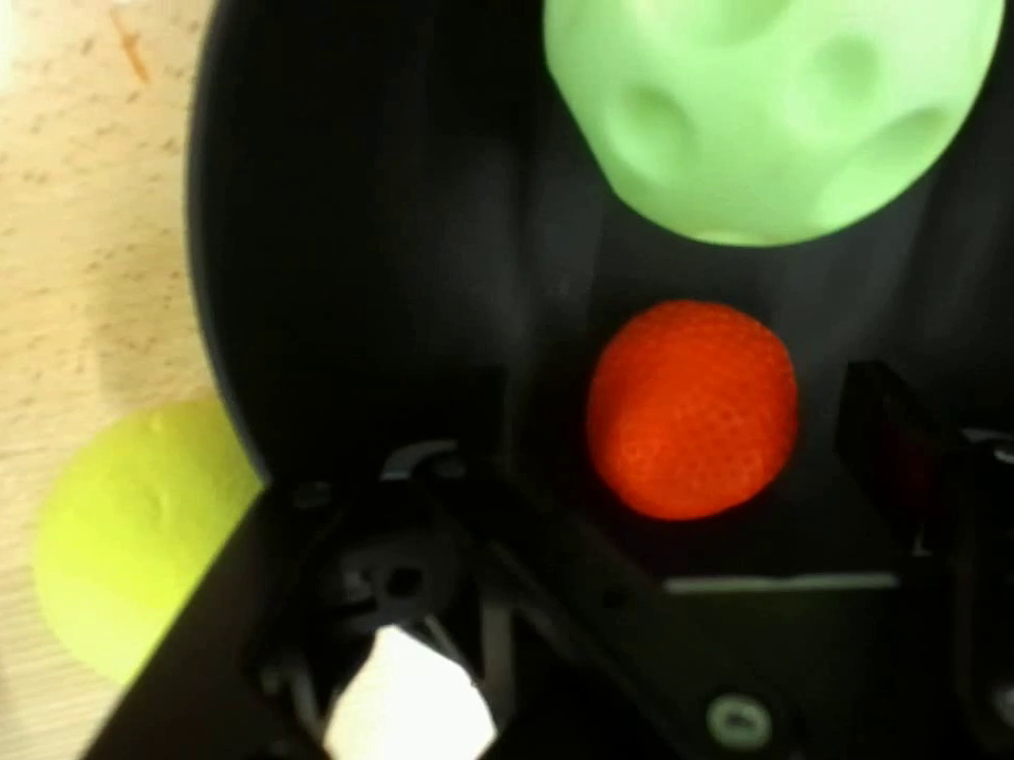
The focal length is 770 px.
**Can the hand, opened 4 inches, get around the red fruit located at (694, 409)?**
yes

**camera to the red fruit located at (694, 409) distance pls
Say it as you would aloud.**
six inches

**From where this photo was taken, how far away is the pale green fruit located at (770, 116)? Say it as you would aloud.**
four inches

